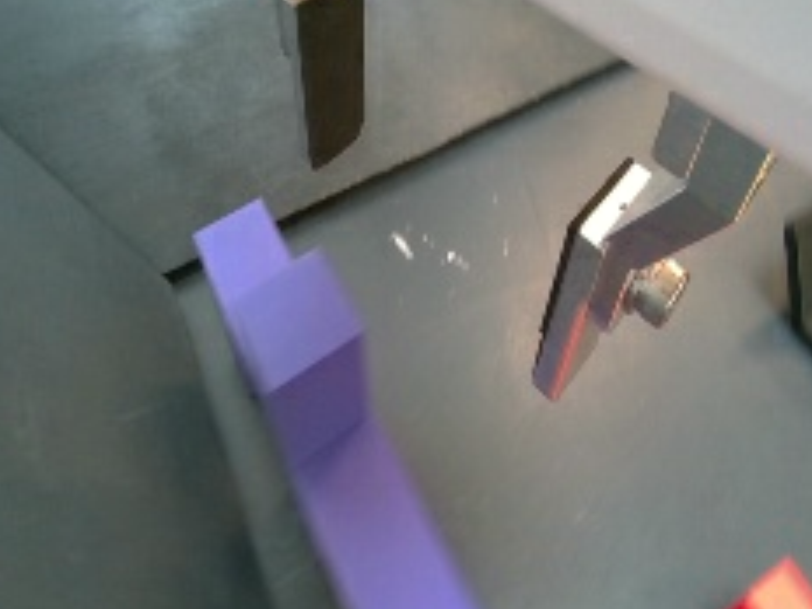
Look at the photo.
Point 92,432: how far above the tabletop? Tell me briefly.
Point 92,432 is 0.051 m above the tabletop.
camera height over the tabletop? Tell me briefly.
The camera is 0.226 m above the tabletop.
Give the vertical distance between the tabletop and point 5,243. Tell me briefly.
Relative to the tabletop, the height of point 5,243 is 0.067 m.
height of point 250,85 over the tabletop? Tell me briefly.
Measured up from the tabletop, point 250,85 is at 0.047 m.
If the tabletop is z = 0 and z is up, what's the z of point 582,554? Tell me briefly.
Point 582,554 is 0.000 m above the tabletop.
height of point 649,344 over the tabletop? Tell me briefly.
Relative to the tabletop, the height of point 649,344 is 0.000 m.
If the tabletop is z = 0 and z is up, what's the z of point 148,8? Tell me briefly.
Point 148,8 is 0.076 m above the tabletop.
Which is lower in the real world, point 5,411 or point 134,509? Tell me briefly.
The one that's lower is point 134,509.
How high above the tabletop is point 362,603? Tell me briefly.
Measured up from the tabletop, point 362,603 is at 0.067 m.
